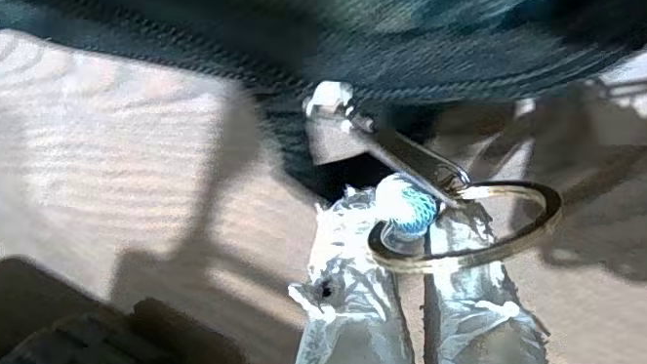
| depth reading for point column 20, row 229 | 410 mm |
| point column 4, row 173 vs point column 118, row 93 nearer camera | Point column 118, row 93 |
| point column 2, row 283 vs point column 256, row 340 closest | Point column 256, row 340 |
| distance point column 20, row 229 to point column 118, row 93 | 140 mm |
